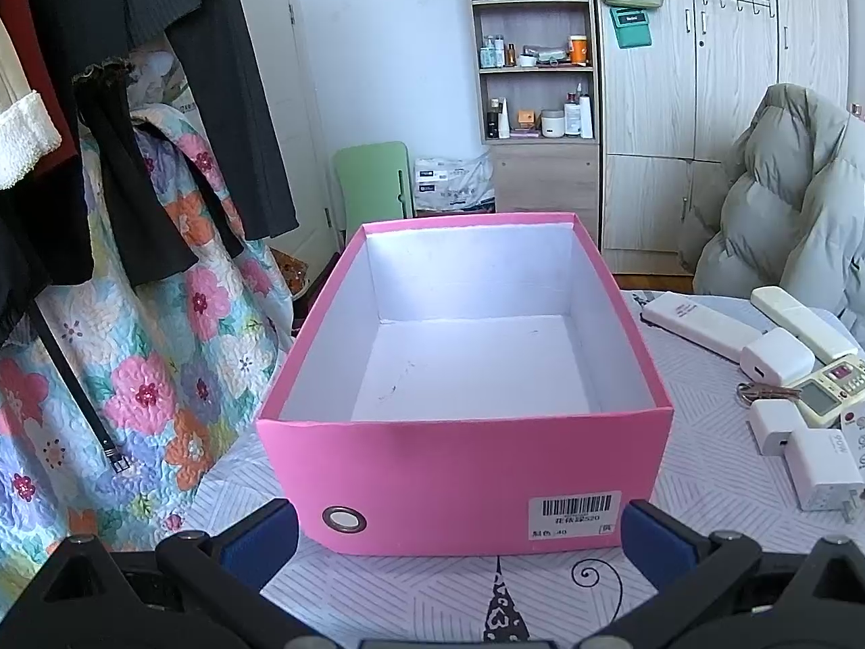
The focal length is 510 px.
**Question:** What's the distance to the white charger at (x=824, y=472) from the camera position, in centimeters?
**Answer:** 27.0 centimeters.

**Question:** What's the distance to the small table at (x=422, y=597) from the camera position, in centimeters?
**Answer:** 26.9 centimeters.

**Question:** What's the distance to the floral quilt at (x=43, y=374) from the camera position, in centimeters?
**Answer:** 62.2 centimeters.

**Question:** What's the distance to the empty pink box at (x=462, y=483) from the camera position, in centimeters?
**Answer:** 24.7 centimeters.

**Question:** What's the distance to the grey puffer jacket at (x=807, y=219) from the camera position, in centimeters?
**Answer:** 72.6 centimeters.

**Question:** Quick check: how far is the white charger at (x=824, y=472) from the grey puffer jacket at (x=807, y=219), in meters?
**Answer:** 0.709 meters.

